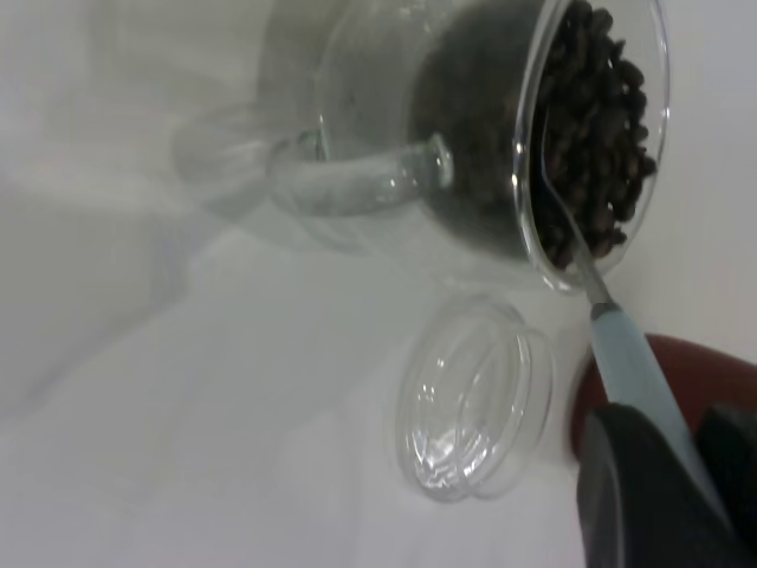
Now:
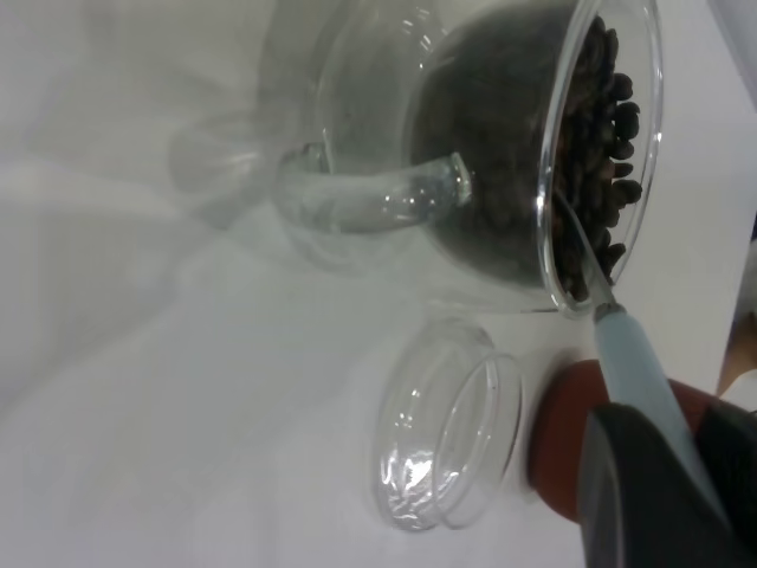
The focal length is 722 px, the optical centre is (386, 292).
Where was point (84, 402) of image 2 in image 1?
[105, 380]
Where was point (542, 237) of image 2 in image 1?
[523, 214]
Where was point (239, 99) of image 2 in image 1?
[239, 94]
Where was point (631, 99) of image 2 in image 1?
[630, 72]
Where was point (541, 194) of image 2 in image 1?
[519, 173]
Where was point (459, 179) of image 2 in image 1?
[438, 160]
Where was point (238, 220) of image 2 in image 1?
[245, 208]
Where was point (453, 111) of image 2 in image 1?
[439, 95]
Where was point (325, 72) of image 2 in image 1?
[327, 62]
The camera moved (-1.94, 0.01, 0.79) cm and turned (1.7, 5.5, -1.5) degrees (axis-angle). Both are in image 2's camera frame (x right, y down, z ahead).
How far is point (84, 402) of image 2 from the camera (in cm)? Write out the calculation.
Match in image 1: (105, 380)
Lens distortion: small
Corrected for the turn = (105, 380) rotated by (-1.7, -5.5, 1.5) degrees = (18, 398)
Parallax in x = 18 - 84 = -66 px
Pixels from centre = 18 - 386 = -368 px
Depth = (focal length * move right - pixels from centre * move ahead) / parallax = (722 * (-1.94) - (-368) * 0.79) / (-66) = (-1400.68 - (-290.72)) / (-66) = -1109.96 / (-66) = 16.8 cm
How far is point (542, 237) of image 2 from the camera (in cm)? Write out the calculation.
Match in image 1: (523, 214)
Lens distortion: small
Corrected for the turn = (523, 214) rotated by (-1.7, -5.5, 1.5) degrees = (454, 239)
Parallax in x = 454 - 542 = -88 px
Pixels from centre = 454 - 386 = 68 px
Depth = (focal length * move right - pixels from centre * move ahead) / parallax = (722 * (-1.94) - 68 * 0.79) / (-88) = (-1400.68 - 53.72) / (-88) = -1454.4 / (-88) = 16.5 cm
